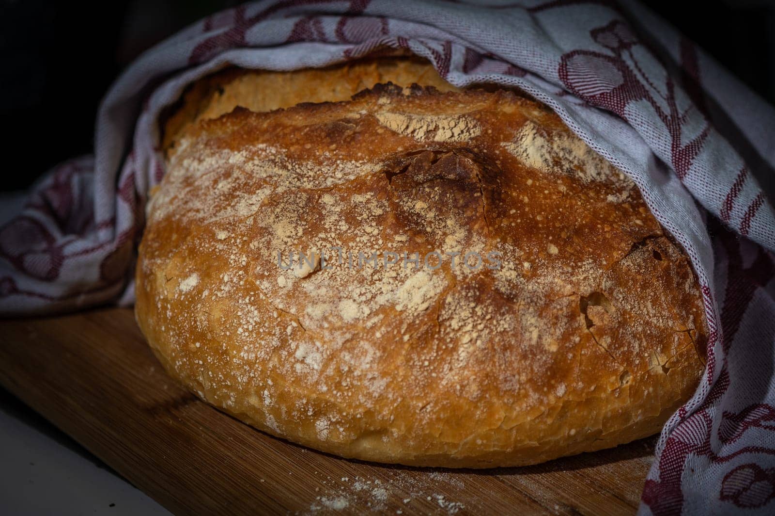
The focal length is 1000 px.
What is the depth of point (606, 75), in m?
0.455
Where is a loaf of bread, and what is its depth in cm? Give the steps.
Position in the image: (410, 271)
Endpoints: (151, 201), (701, 352)
Apparent size = sqrt((701 - 151)^2 + (352 - 201)^2) = 570 px
Actual size: about 24.0 cm
Distance = focal length * actual size / apparent size = 1000 * 24.0 / 570 = 42.1 cm
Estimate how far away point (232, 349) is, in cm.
42.0
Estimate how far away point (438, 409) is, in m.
0.398
